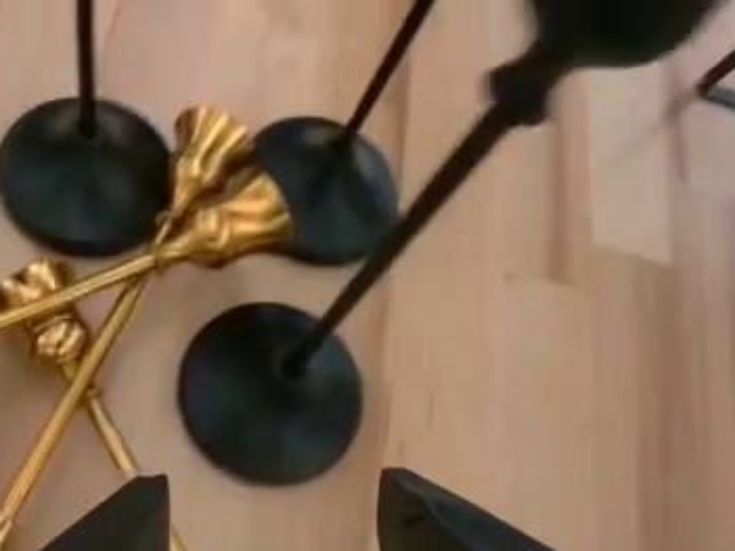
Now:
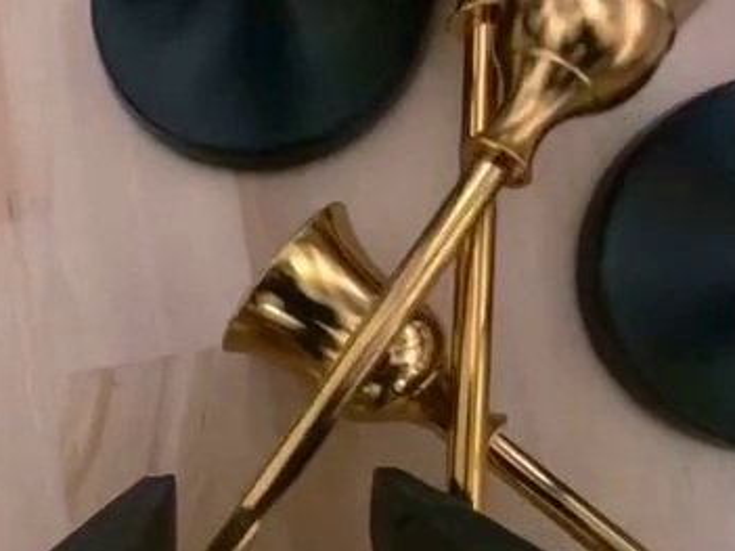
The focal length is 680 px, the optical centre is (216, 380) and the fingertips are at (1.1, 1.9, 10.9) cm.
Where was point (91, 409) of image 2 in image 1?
out of view
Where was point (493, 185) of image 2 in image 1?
[148, 266]
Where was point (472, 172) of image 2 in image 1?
[141, 257]
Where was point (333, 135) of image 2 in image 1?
[94, 247]
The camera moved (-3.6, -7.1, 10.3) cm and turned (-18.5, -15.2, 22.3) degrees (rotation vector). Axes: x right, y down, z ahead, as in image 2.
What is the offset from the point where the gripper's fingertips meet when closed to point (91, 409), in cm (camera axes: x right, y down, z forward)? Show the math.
In image 1: out of view, so can't triangulate
Depth ≈ 14.5 cm
Right of the camera = (x − centre x) × depth ÷ focal length = (91 − 216) × 14.5 ÷ 680 = -2.7 cm
Down from the camera = (y − centre y) × depth ÷ focal length = (409 − 380) × 14.5 ÷ 680 = 0.6 cm
Offset = (right, down, depth) − fingertips = (-2.7, 0.6, 14.5) − (1.1, 1.9, 10.9) = (-3.8, -1.3, 3.6) cm
If I closed now, would that point be between the fingertips? no
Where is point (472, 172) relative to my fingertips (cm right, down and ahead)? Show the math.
In image 1: (141, 257)
Lens distortion: small
Corrected for the turn = (141, 257) rotated by (18.5, 15.2, -22.3) degrees = (229, 20)
Disparity in x = 229 − 472 = -243 px
Pixels from centre = 229 − 216 = 13 px
Depth = (focal length × move right − pixels from centre × move ahead) ÷ disparity = (680 × (-3.6) − 13 × 10.3) ÷ (-243) = (-2448 − 133.9) ÷ (-243) = -2581.9 ÷ (-243) = 10.6 cm
Right of the camera = (x − centre x) × depth ÷ focal length = (472 − 216) × 10.6 ÷ 680 = 4.0 cm
Down from the camera = (y − centre y) × depth ÷ focal length = (172 − 380) × 10.6 ÷ 680 = -3.2 cm
Offset = (right, down, depth) − fingertips = (4.0, -3.2, 10.6) − (1.1, 1.9, 10.9) = (2.9, -5.1, -0.3) cm
If I closed now, would that point be between the fingertips? no
